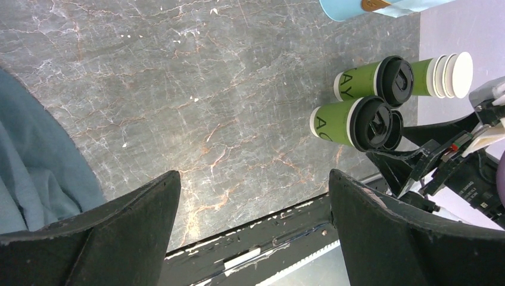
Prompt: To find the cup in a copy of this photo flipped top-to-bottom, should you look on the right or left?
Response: Right

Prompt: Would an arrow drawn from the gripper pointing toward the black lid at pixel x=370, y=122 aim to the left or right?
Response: Right

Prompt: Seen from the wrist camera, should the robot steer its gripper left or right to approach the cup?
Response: Right

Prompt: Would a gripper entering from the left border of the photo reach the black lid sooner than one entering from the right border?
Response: No

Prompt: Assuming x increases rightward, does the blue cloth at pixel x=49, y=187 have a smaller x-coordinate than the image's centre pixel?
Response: Yes

